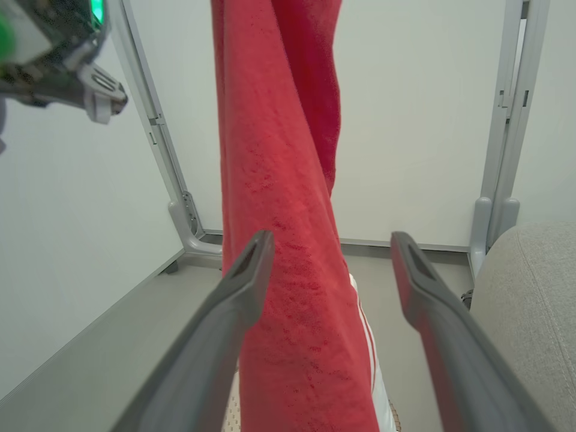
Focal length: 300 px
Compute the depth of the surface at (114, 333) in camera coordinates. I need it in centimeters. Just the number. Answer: 86.9
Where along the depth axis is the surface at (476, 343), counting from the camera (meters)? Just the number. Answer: 0.061
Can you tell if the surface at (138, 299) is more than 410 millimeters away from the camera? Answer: Yes
